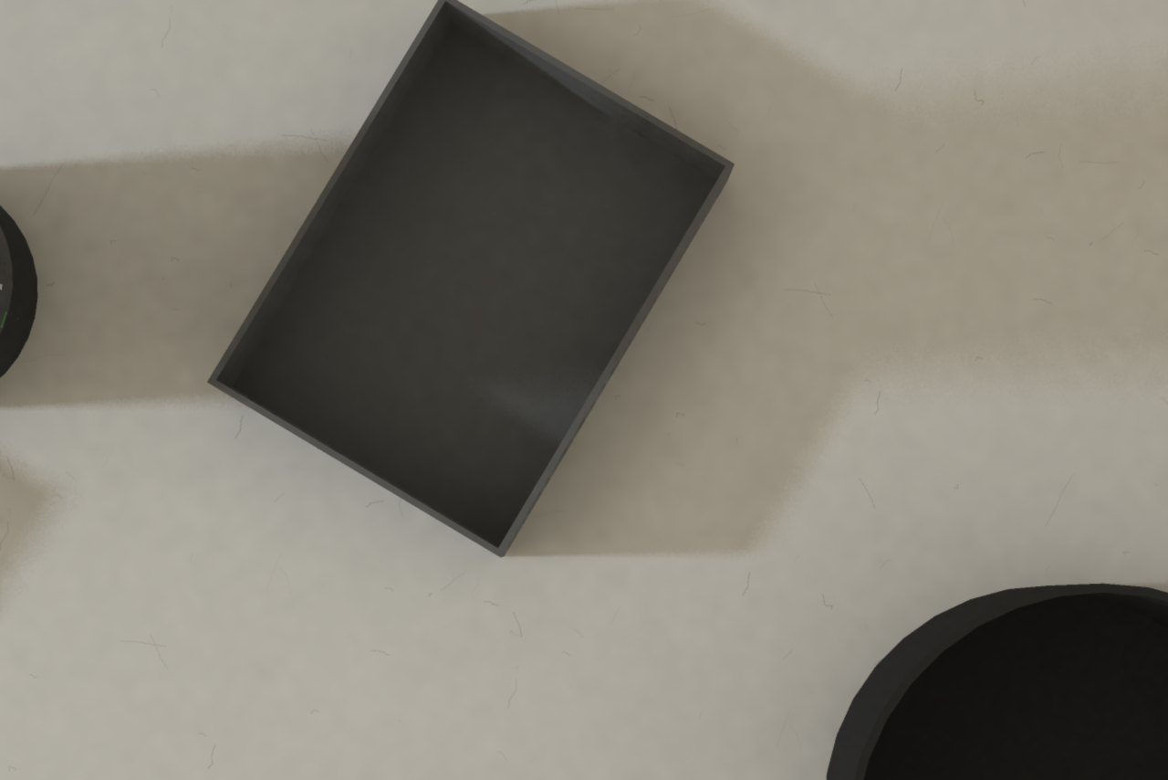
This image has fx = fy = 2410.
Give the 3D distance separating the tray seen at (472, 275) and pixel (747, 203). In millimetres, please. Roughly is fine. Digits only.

105

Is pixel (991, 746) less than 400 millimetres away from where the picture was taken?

No

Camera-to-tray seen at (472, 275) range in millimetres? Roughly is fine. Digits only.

887

